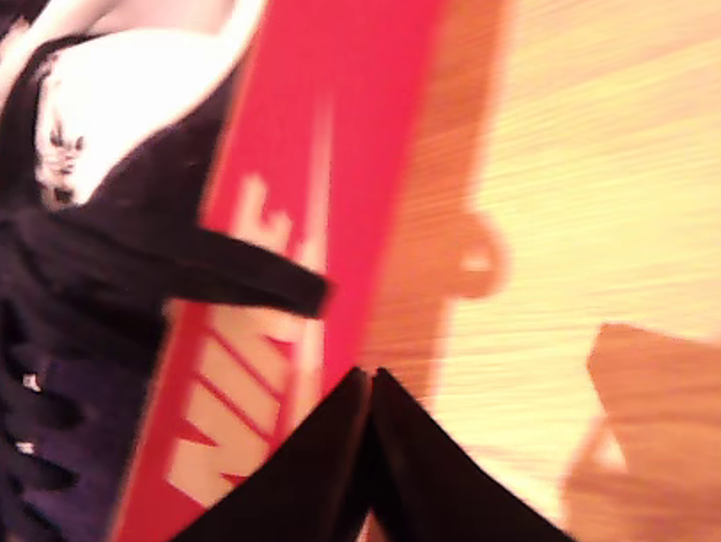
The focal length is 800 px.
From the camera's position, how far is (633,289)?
0.20 metres

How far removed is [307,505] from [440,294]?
138 millimetres

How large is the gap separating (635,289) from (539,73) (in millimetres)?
68

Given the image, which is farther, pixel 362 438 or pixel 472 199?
pixel 472 199

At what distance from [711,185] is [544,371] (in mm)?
61

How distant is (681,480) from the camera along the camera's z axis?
0.601 feet

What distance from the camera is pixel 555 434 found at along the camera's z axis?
199 millimetres

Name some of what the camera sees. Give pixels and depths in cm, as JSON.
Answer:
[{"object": "box", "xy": [328, 147], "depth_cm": 20.1}]

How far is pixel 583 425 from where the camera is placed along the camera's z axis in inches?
7.72

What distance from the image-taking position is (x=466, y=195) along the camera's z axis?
0.740 ft

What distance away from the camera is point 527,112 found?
223mm

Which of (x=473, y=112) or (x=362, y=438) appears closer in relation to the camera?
(x=362, y=438)

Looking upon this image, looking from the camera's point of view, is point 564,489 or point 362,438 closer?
point 362,438

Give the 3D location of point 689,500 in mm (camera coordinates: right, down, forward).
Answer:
(72, 50, 182)

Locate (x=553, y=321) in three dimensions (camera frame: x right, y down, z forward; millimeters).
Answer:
(49, 13, 205)

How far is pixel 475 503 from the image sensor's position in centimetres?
8.9

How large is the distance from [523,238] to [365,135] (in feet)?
0.17

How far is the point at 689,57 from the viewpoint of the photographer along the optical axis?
20.5 centimetres
